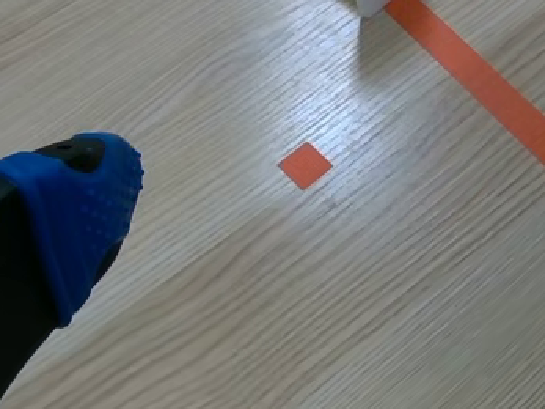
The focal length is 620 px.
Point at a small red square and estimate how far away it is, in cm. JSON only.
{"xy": [305, 165], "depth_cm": 31.2}
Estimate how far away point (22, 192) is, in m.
0.082
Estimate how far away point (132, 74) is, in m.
0.343
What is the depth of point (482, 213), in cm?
29.6
